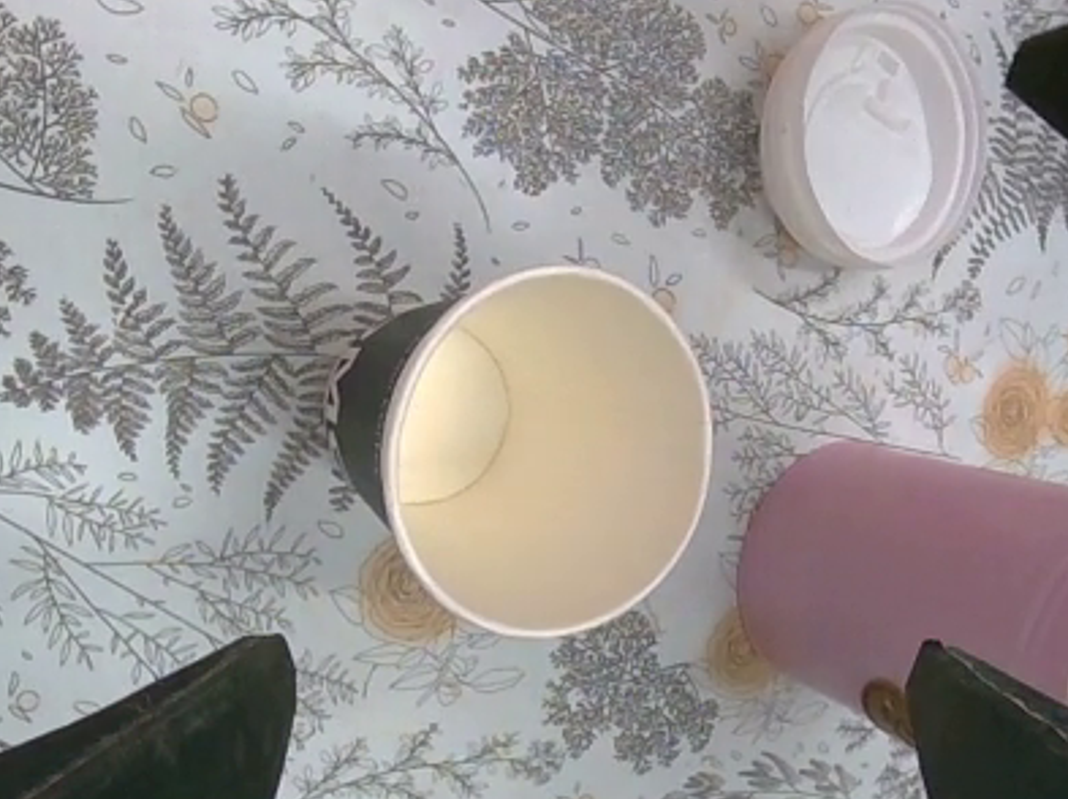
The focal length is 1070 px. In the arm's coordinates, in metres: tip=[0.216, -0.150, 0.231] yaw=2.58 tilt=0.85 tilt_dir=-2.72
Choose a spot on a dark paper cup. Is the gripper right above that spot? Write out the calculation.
Dark paper cup: at (520, 428)
Going straight down, the gripper lands at: (245, 478)
Offset right in the image ≈ 0.087 m
Offset up in the image ≈ 0.012 m
Image right, in the arm's axes = (cos(yaw), sin(yaw)) = (cos(2.58), sin(2.58)) = (-0.846, 0.533)
Image up, in the arm's axes = (-sin(yaw), cos(yaw)) = (-0.533, -0.846)
Move = offset right × image right + offset up × image up = 0.087 × (-0.846, 0.533) + 0.012 × (-0.533, -0.846) = (-0.080, 0.036) m
New position = tip + move = (0.216, -0.150) + (-0.080, 0.036) = (0.136, -0.114) m
Length of the move = √((-0.080)² + 0.036²) = 0.088 m
Lined up (within 0.02 m)? 0.088 ≥ 0.02, so no
